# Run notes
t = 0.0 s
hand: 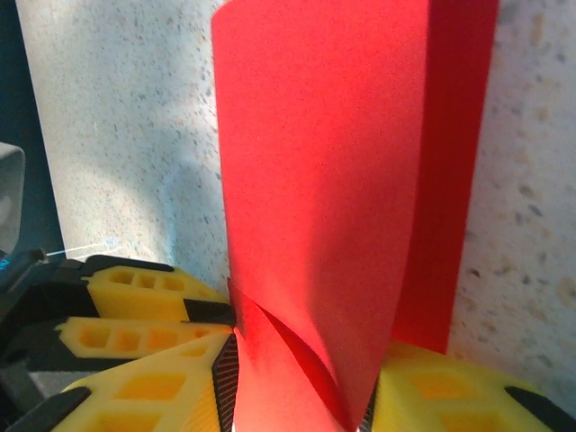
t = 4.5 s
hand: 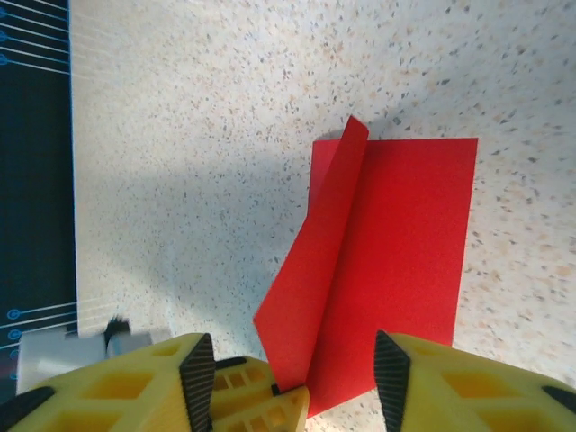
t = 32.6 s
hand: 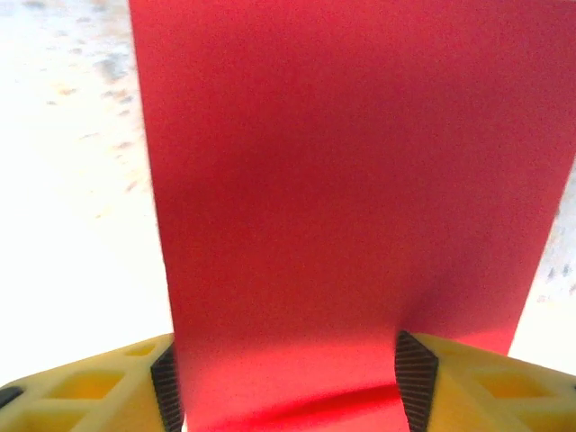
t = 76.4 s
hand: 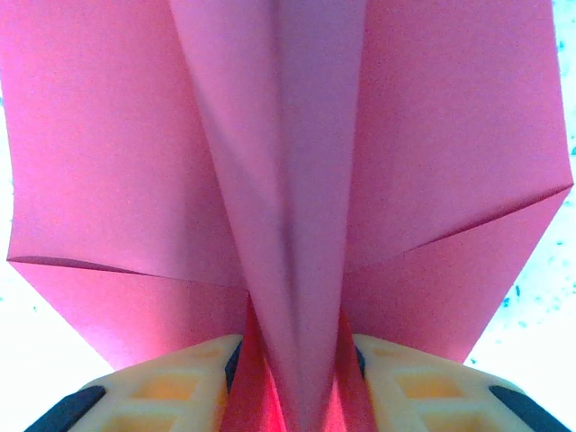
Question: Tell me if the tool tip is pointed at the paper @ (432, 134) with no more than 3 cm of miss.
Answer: no

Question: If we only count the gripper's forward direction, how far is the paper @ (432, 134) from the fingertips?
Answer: Still 0.9 cm.

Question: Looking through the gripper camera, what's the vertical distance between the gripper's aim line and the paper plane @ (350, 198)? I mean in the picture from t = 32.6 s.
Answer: I'd say 3.9 cm up.

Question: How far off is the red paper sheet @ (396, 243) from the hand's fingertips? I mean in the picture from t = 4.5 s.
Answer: 10.9 cm.

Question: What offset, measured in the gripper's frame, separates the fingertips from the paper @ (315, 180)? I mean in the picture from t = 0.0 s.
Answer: Roughly 0.6 cm right, 3.9 cm up and 2.3 cm forward.

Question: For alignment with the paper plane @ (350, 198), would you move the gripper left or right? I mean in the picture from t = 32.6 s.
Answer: For the paper plane @ (350, 198), it's right.

